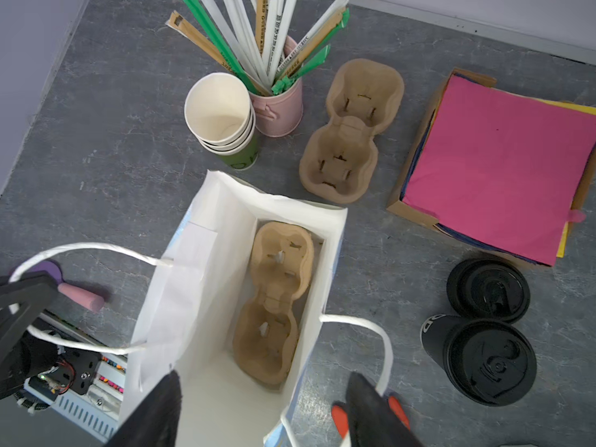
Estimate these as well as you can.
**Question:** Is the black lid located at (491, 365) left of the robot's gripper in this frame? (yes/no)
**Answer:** No

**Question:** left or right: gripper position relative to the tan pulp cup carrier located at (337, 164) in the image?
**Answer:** Left

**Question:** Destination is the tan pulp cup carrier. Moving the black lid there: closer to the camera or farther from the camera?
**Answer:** Farther

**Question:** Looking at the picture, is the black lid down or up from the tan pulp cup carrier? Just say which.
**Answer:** Down

